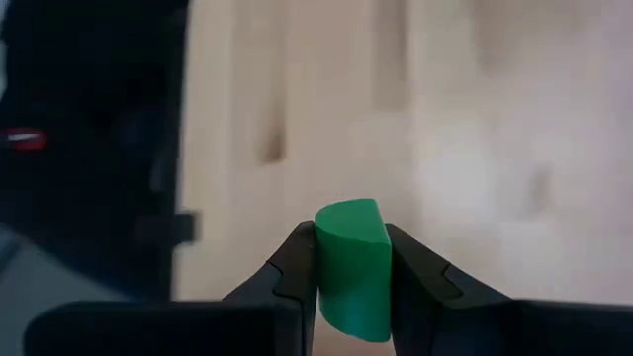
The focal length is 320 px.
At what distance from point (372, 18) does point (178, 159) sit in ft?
0.614

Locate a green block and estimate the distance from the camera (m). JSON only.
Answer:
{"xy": [352, 267], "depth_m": 0.085}

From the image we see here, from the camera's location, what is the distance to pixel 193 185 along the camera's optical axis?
0.839 feet

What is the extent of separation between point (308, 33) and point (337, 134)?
8.6 centimetres

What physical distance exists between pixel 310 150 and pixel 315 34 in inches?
3.60

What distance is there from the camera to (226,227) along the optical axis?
0.243 meters

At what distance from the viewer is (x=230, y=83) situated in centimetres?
26.0

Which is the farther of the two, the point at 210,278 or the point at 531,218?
the point at 210,278

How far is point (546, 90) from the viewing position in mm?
199

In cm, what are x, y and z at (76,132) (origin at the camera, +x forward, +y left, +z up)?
(29.8, 22.5, 4.4)

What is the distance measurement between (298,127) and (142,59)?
0.544 feet

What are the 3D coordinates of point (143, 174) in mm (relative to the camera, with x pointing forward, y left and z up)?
(270, 146, 4)

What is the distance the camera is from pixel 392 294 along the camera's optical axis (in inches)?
3.43

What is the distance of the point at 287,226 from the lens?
0.757ft

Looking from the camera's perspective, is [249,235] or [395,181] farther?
[249,235]

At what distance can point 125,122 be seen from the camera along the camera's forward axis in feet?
0.931

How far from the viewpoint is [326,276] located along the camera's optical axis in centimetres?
9.0

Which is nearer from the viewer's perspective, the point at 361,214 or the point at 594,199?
the point at 361,214
